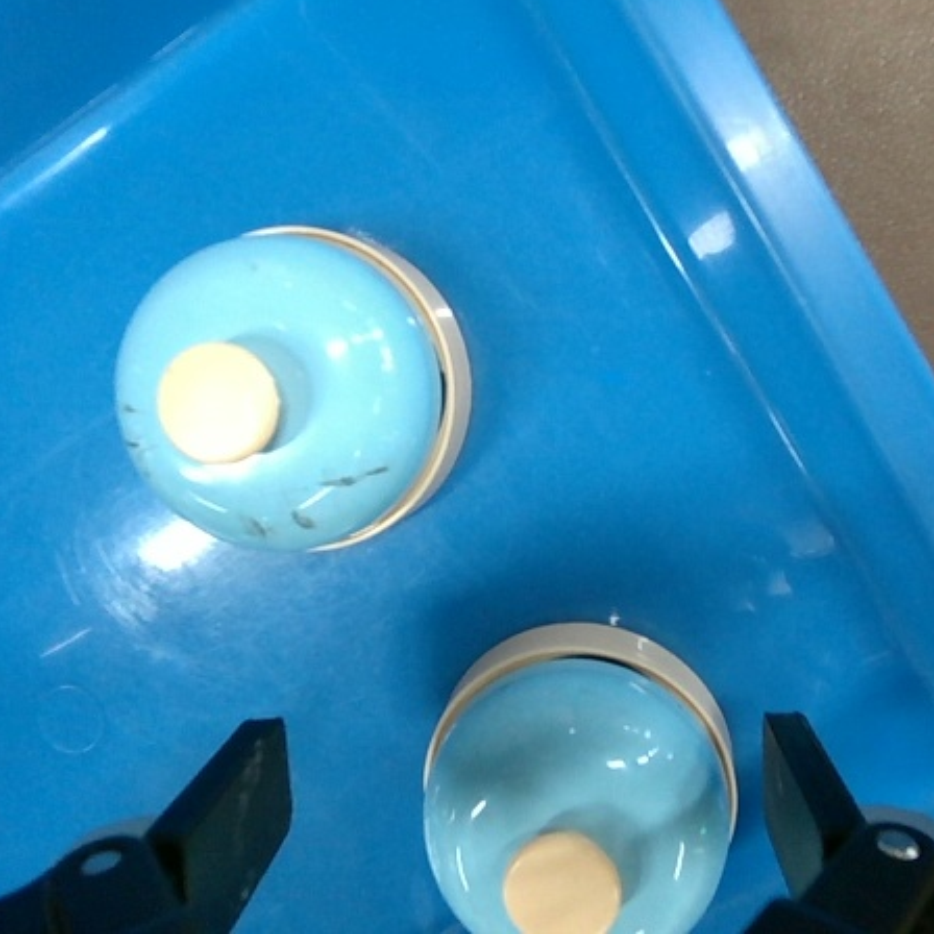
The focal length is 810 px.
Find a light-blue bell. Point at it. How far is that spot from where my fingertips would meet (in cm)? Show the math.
Where the fingertips would meet: pixel (524, 730), depth ≈ 16.4 cm
Light-blue bell: pixel (584, 789), depth ≈ 14.5 cm
Forward = object depth - fingertip depth = 14.5 - 16.4 = -1.9 cm
Right of the fingertips ≈ 1.2 cm
Down from the fingertips ≈ 0.4 cm
Distance = √(forward² + right² + down²) = √((-1.9)² + 1.2² + 0.4²) = 2.3 cm
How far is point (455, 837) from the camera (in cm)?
15.1
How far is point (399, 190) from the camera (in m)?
0.166
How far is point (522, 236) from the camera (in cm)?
16.5
